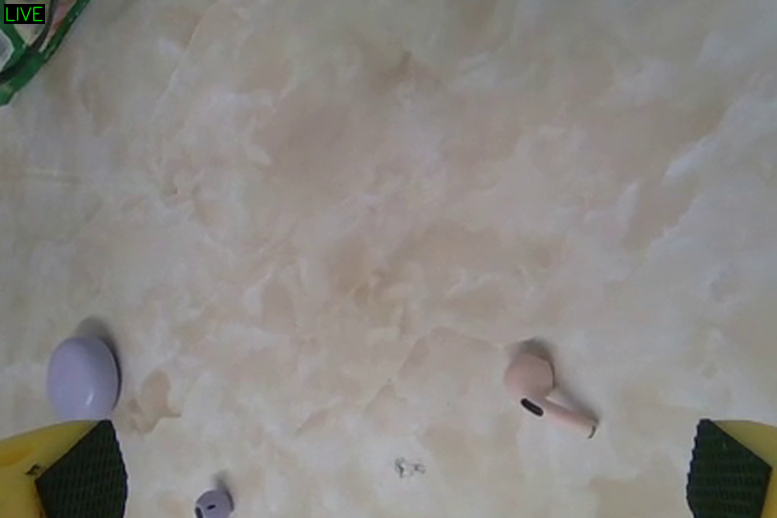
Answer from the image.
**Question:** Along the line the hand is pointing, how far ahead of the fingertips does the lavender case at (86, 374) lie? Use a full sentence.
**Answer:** In the pointing direction, the distance still to close between the jaws and the lavender case at (86, 374) is 222 mm.

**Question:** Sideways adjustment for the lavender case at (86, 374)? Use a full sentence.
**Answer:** To line the gripper up with the lavender case at (86, 374), it needs to move 166 mm to the left.

